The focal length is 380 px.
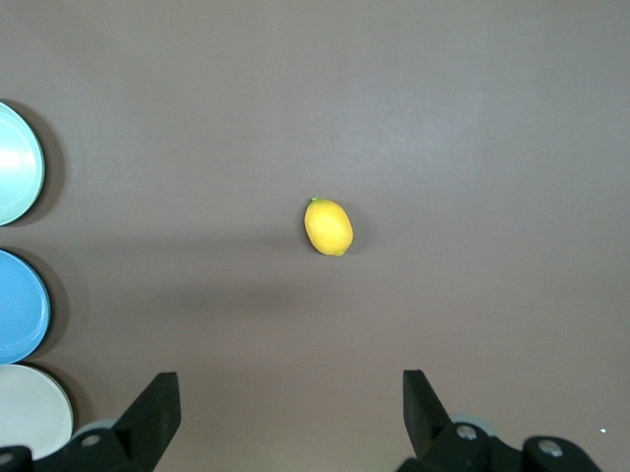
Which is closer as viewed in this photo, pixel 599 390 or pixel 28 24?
pixel 28 24

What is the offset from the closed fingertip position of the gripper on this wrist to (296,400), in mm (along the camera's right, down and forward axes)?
(-24, 214, 471)

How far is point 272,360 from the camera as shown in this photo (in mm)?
627

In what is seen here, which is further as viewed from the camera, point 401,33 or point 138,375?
point 138,375

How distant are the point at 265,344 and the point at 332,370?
11.8 centimetres

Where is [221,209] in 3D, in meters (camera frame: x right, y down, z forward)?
(-0.149, -0.043, 0.595)

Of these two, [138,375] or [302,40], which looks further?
[138,375]

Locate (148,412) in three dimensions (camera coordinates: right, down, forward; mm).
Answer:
(-55, 57, 122)

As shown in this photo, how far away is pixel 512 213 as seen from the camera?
58.5cm

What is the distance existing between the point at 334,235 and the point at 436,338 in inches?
10.02

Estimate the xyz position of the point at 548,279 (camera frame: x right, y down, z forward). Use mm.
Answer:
(367, 67, 600)

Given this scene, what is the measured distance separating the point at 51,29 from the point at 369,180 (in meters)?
0.52

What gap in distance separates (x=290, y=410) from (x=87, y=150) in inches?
20.85

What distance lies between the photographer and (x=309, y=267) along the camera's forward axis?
0.61 metres

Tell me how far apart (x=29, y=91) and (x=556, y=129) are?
0.80 meters

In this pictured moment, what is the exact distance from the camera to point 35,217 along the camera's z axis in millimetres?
603

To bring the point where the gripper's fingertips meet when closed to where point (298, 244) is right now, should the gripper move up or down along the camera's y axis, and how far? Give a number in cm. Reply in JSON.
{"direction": "up", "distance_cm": 4.9}

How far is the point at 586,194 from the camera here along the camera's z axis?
0.58 m

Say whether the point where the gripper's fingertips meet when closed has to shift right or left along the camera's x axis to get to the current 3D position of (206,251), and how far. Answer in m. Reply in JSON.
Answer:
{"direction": "left", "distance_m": 0.166}

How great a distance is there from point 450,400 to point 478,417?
0.06 meters

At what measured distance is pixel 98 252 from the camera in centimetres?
61.0

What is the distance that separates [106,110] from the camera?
0.57m

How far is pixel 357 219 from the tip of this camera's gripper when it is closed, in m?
0.44

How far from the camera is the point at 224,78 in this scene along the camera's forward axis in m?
0.56

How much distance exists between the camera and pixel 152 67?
0.56 metres
